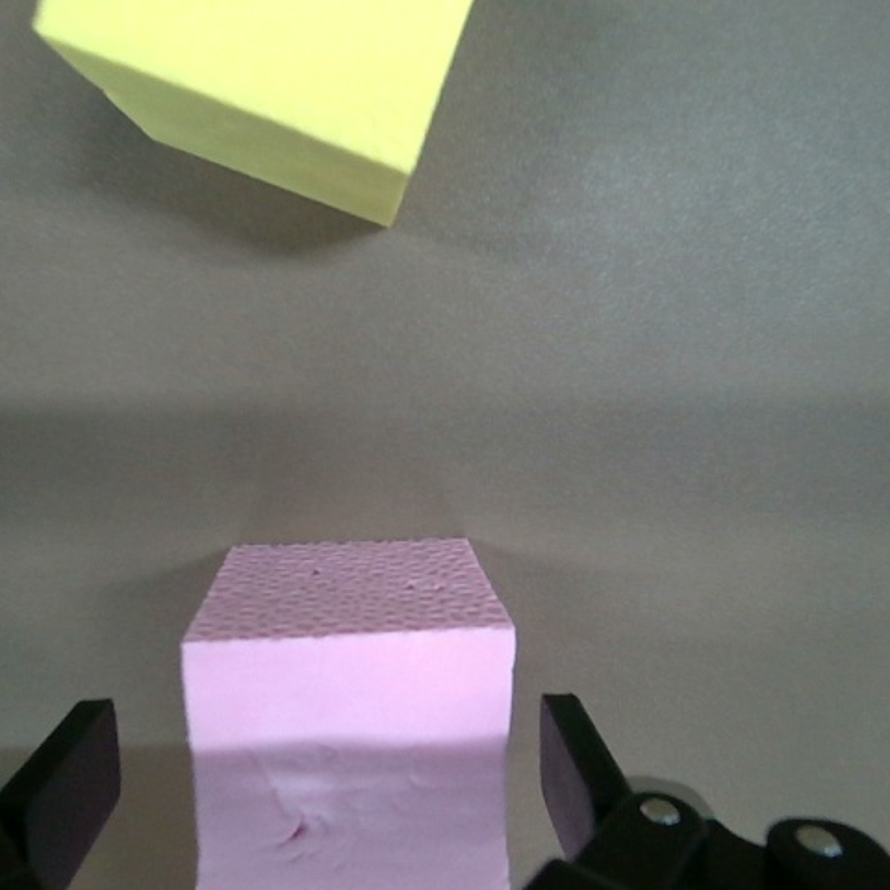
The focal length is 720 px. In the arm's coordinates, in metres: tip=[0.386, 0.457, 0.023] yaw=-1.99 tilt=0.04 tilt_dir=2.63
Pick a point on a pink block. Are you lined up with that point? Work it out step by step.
Pink block: pixel (349, 666)
Spot straight below the gripper: (329, 709)
Error right in the image ~ 0.006 m
Error up in the image ~ 0.028 m
Image right, in the arm's axes = (cos(yaw), sin(yaw)) = (cos(-1.99), sin(-1.99)) = (-0.407, -0.913)
Image up, in the arm's axes = (-sin(yaw), cos(yaw)) = (0.913, -0.407)
Move = error right * image right + error up * image up = 0.006 * (-0.407, -0.913) + 0.028 * (0.913, -0.407) = (0.023, -0.017) m
Goal = tip + move = (0.386, 0.457) + (0.023, -0.017) = (0.409, 0.440) m
Distance to move = sqrt(0.023**2 + (-0.017)**2) = 0.029 m
Lined up (within 0.02 m)? 0.029 >= 0.02, so no
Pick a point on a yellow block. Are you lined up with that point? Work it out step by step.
Yellow block: pixel (308, 97)
Spot straight below the gripper: (329, 709)
Error right in the image ~ 0.002 m
Error up in the image ~ 0.120 m
Image right, in the arm's axes = (cos(yaw), sin(yaw)) = (cos(-1.99), sin(-1.99)) = (-0.407, -0.913)
Image up, in the arm's axes = (-sin(yaw), cos(yaw)) = (0.913, -0.407)
Move = error right * image right + error up * image up = 0.002 * (-0.407, -0.913) + 0.120 * (0.913, -0.407) = (0.109, -0.051) m
Goal = tip + move = (0.386, 0.457) + (0.109, -0.051) = (0.495, 0.406) m
Distance to move = sqrt(0.109**2 + (-0.051)**2) = 0.120 m
Lined up (within 0.02 m)? 0.120 >= 0.02, so no
